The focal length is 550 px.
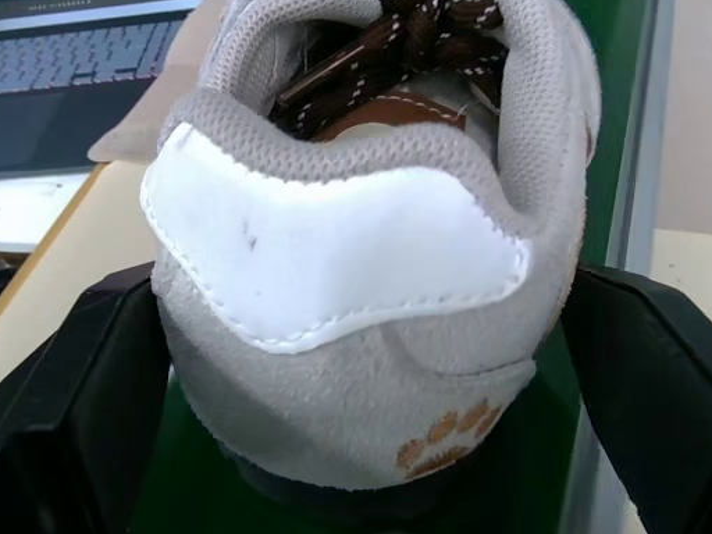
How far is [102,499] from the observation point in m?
0.064

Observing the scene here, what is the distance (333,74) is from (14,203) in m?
0.368

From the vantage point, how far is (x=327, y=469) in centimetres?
8.2

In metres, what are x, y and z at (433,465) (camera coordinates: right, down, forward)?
(0.012, 0.031, 0.087)

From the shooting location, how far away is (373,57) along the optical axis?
8.8 cm

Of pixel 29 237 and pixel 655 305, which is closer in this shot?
pixel 655 305

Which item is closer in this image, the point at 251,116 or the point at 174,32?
the point at 251,116

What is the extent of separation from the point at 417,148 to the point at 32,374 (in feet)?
0.171

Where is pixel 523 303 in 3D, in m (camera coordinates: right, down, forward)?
(0.021, 0.005, 0.071)

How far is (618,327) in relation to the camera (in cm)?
8.1

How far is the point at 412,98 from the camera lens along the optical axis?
9.4 centimetres

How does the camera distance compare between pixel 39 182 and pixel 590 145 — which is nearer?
pixel 590 145

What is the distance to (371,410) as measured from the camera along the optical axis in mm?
75

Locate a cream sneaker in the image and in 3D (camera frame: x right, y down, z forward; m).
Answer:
(366, 220), at (0.001, -0.005, 0.061)

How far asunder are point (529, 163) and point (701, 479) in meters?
0.042

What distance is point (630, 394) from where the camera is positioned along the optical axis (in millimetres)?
78

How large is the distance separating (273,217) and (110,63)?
0.471 metres

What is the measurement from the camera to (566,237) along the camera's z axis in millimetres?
69
